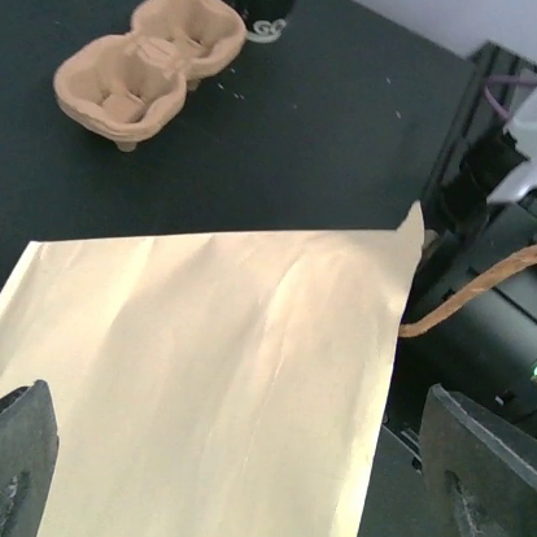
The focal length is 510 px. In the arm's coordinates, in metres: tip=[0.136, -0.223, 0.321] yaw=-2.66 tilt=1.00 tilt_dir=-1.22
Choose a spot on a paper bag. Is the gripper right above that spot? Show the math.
Paper bag: pixel (215, 366)
Going straight down, the gripper lands at: (155, 508)
Error right in the picture ≈ 0.010 m
Error up in the picture ≈ 0.040 m
Picture right, in the arm's axes = (cos(yaw), sin(yaw)) = (cos(-2.66), sin(-2.66)) = (-0.886, -0.463)
Picture up, in the arm's axes = (-sin(yaw), cos(yaw)) = (0.463, -0.886)
Move = error right × picture right + error up × picture up = 0.010 × (-0.886, -0.463) + 0.040 × (0.463, -0.886) = (0.010, -0.040) m
Target = tip + move = (0.136, -0.223) + (0.010, -0.040) = (0.146, -0.263) m
Distance to move = √(0.010² + (-0.040)²) = 0.041 m
Lined up (within 0.02 m)? 0.041 ≥ 0.02, so no
